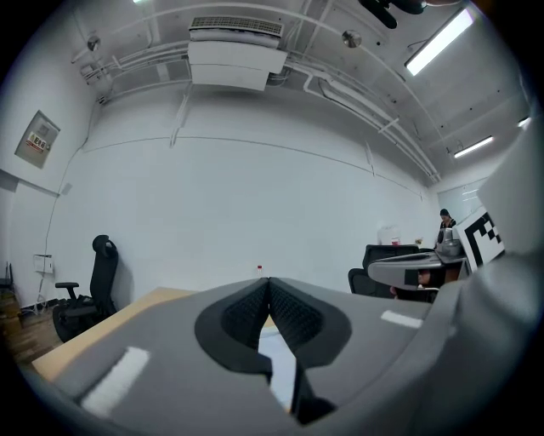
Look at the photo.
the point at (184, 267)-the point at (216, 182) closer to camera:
The point at (184, 267).
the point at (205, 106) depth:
111.3 centimeters.
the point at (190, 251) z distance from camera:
88.1 centimeters.
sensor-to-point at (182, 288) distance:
81.5 centimeters.
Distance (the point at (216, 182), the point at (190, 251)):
59.5 centimeters.
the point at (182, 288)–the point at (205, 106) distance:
185.1 centimeters.
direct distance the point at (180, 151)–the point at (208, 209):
64.4 centimeters.
